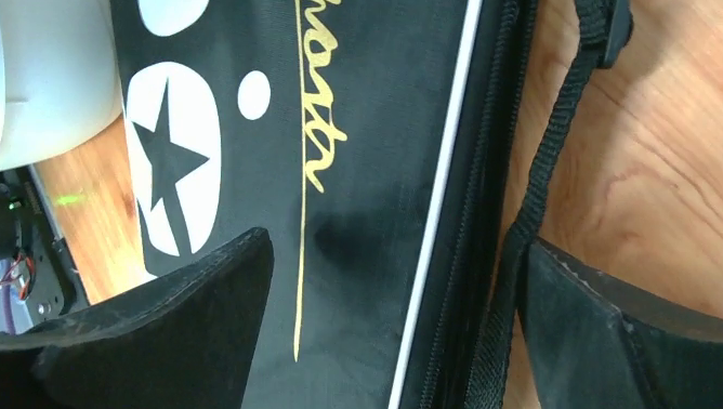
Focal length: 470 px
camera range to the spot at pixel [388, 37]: 5.0 inches
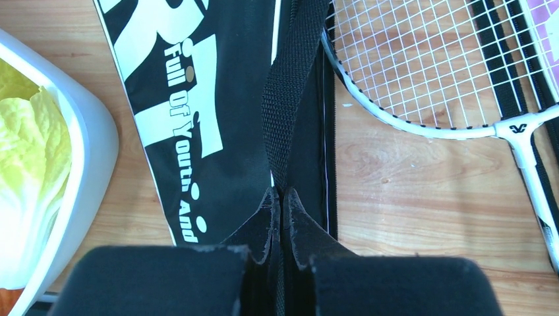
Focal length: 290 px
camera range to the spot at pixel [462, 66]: 9.2 inches
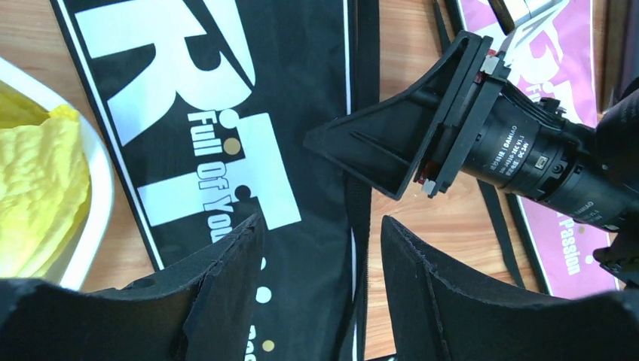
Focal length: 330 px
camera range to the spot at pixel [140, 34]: 9.1 inches
